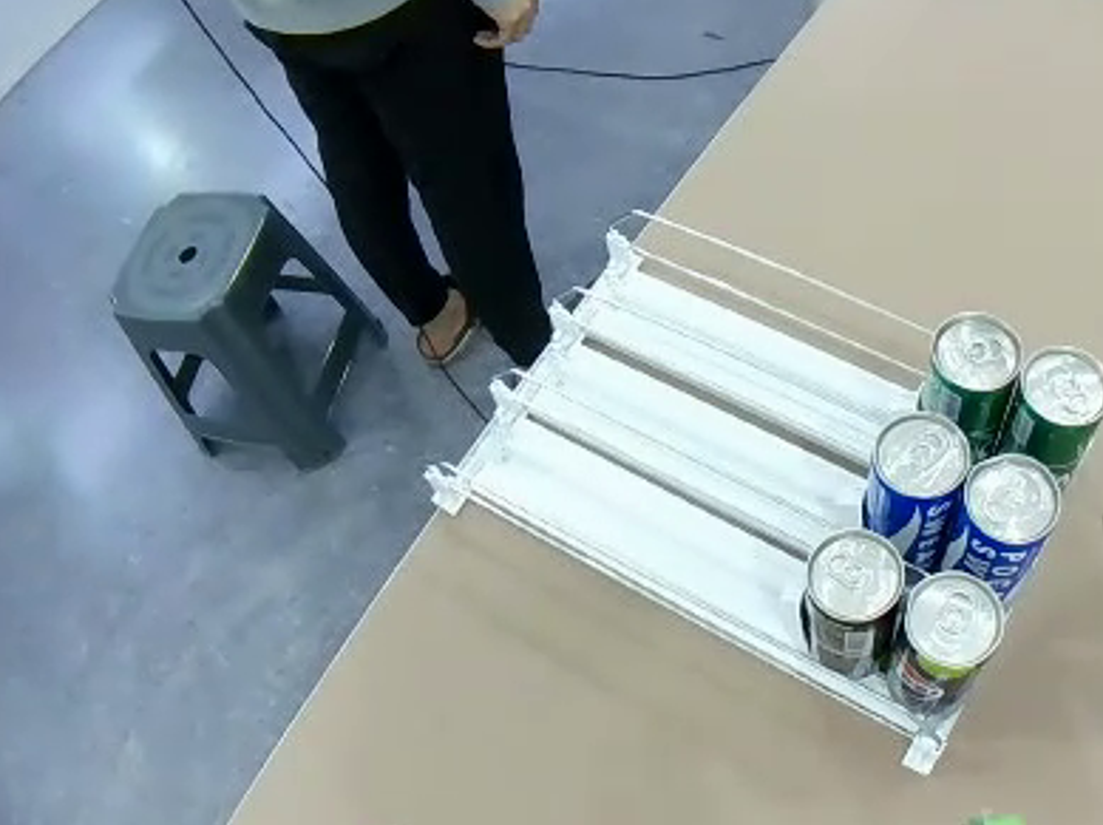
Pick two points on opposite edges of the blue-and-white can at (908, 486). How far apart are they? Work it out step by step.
Real size ≈ 4.8 cm
Edges: (871, 478), (959, 499)
Size in the image = √((959 - 871)² + (499 - 478)²) = 90 px
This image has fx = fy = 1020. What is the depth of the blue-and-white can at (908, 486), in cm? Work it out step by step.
Depth = focal length · real size / size in the image = 1020 · 4.8 / 90 = 54.4 cm
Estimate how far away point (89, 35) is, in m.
2.457
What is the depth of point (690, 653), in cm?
64.1
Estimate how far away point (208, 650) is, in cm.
163.5
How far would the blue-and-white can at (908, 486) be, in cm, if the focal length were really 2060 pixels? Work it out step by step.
Depth = focal length · real size / size in the image = 2060 · 4.8 / 90 = 109.9 cm
